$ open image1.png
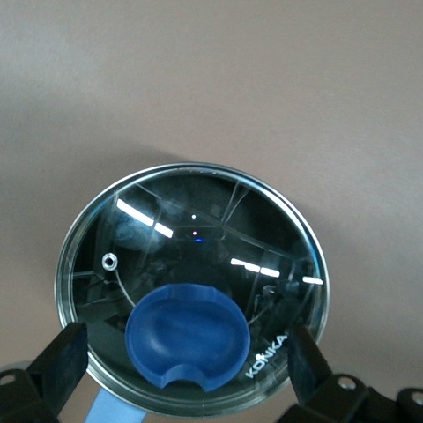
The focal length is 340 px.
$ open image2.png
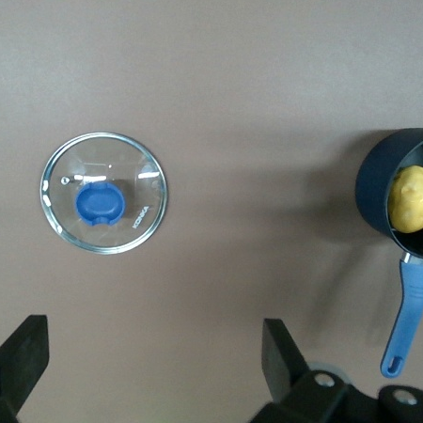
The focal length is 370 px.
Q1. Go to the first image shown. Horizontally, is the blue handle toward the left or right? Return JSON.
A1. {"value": "left"}

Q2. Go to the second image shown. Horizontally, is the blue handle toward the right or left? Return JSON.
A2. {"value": "right"}

